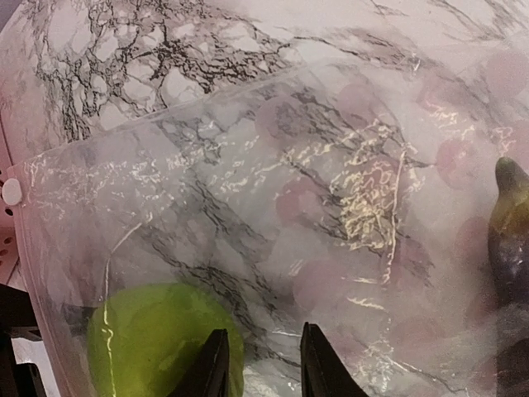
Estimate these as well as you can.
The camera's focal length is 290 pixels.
Input: tcp to the dark purple eggplant along the approach axis, how far
[cm]
Output: 2.4
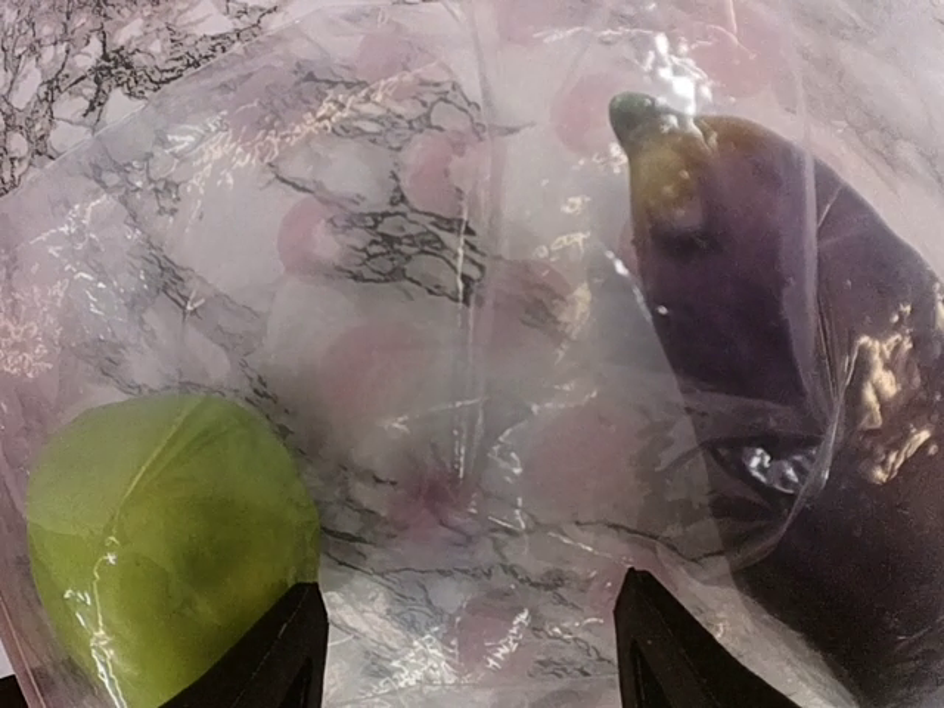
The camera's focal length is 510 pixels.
Input: tcp to the dark purple eggplant along the approach axis, how far
[cm]
Output: 4.9
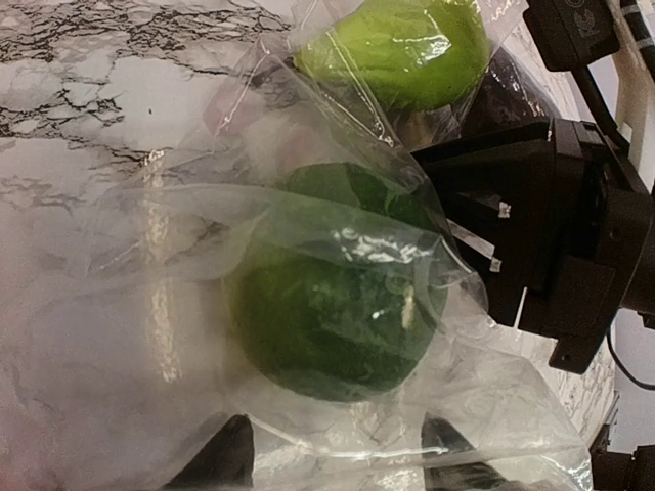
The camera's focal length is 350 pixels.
Input: tcp to the green pear located at (420, 51) along the approach axis, how far
[cm]
Output: 8.1
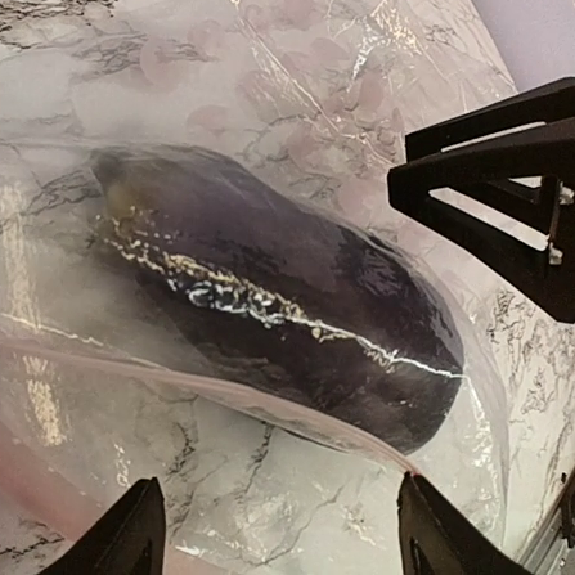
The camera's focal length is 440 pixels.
Input: tcp to the dark eggplant along the approach axis, how far
[cm]
Output: 5.0
